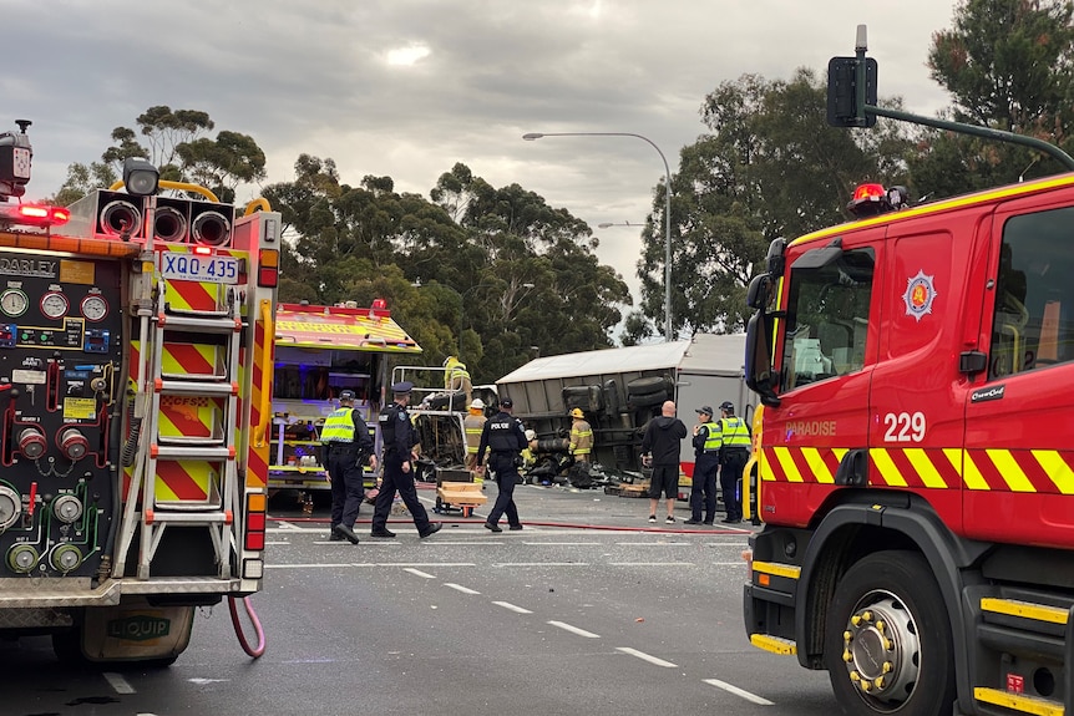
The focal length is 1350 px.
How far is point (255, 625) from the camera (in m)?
8.465
